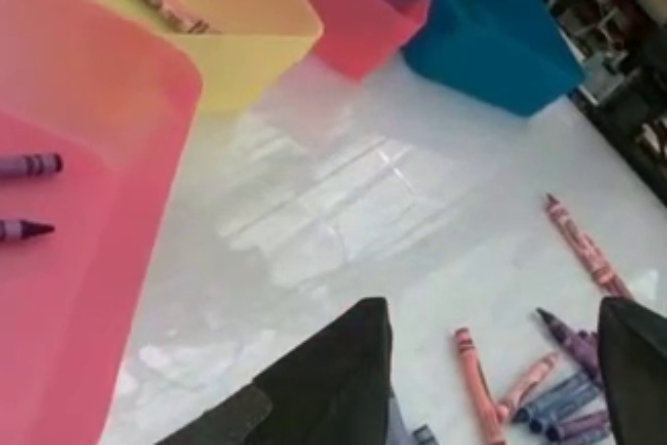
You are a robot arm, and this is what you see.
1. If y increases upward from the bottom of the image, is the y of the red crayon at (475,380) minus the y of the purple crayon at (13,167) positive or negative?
Negative.
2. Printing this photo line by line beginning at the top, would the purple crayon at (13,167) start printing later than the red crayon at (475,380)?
No.
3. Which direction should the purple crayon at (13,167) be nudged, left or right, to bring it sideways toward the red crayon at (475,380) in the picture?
Right.
